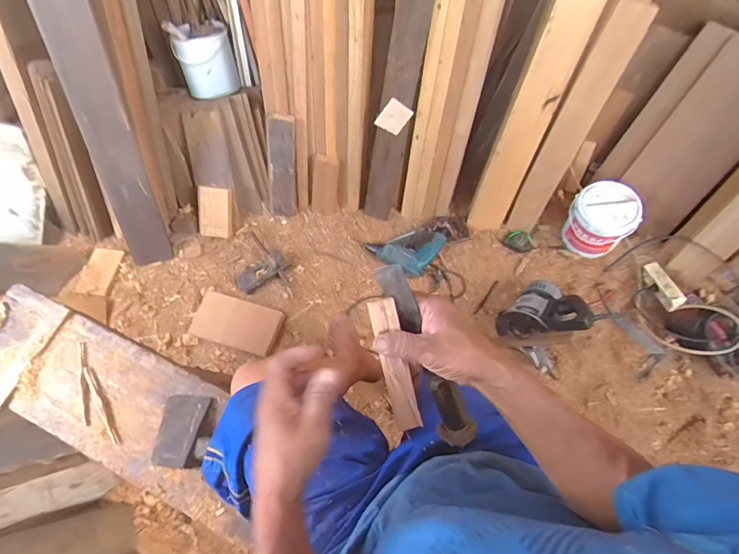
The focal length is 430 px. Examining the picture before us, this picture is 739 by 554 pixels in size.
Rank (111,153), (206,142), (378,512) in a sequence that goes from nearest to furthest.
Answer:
(378,512) < (111,153) < (206,142)

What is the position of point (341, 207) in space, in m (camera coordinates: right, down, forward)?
(-0.099, -0.245, 1.508)

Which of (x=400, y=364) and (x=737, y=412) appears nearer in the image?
(x=400, y=364)

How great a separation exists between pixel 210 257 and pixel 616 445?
1316mm

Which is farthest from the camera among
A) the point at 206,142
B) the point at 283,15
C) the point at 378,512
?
the point at 206,142

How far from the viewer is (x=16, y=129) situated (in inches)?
52.31

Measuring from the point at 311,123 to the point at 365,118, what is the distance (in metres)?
0.166

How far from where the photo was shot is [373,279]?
1433 mm

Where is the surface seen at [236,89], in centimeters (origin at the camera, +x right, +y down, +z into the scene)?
(-45.2, -63.5, 145.9)

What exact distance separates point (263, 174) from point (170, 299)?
0.525m

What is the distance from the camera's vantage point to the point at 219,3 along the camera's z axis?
1.414 m

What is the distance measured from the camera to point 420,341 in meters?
0.440

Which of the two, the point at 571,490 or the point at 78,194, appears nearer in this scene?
the point at 571,490

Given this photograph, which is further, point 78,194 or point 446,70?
point 78,194

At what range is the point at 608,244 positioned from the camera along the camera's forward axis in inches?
55.36

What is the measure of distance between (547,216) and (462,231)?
0.305 meters

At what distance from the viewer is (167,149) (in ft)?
4.507

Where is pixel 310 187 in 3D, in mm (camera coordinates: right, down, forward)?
(-199, -303, 1457)

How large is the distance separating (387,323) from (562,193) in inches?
51.12

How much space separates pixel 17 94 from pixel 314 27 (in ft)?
2.916

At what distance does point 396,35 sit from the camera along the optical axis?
1.046 meters

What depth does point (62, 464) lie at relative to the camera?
1.066 metres

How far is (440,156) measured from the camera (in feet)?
4.232
